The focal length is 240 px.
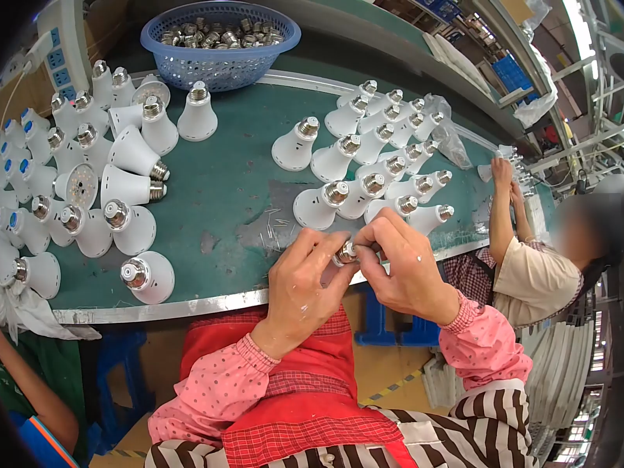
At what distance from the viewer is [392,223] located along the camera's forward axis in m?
0.230

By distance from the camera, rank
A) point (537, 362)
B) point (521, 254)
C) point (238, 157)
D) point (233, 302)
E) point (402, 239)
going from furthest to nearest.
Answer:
point (537, 362) → point (521, 254) → point (238, 157) → point (233, 302) → point (402, 239)

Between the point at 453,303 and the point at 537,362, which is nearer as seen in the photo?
the point at 453,303

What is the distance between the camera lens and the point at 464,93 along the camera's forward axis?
736mm

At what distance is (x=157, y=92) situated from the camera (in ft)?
0.859

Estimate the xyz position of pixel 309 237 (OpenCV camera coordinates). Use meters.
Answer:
(-0.003, 0.004, 0.264)

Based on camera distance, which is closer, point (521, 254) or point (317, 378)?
point (317, 378)

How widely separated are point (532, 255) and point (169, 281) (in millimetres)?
733

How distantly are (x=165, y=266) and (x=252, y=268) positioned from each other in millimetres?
117

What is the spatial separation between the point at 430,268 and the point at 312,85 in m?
0.424

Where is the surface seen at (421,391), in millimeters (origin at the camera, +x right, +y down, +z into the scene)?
(740, 1092, 1262)

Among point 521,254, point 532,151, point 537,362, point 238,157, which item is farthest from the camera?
point 532,151

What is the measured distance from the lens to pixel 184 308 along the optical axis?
10.34 inches

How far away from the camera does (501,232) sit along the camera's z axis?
1.536ft

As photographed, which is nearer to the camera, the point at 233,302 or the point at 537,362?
the point at 233,302

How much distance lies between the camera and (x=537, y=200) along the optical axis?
89.0 cm

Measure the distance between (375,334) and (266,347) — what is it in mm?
958

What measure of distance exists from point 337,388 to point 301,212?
1.037 feet

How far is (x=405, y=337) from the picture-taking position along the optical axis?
2.979 feet

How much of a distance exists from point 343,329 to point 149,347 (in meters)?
0.890

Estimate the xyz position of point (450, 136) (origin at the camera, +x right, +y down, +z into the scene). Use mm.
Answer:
(370, -268, 531)

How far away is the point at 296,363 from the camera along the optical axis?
0.386m

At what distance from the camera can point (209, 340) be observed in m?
0.373
